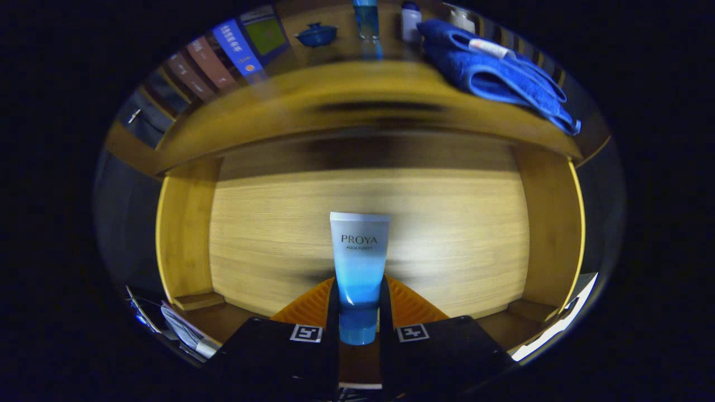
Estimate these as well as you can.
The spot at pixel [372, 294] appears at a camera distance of 10.9 cm.
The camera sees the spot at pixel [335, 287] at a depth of 11.6 cm.
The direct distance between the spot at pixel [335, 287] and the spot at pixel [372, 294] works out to 2.7 cm.
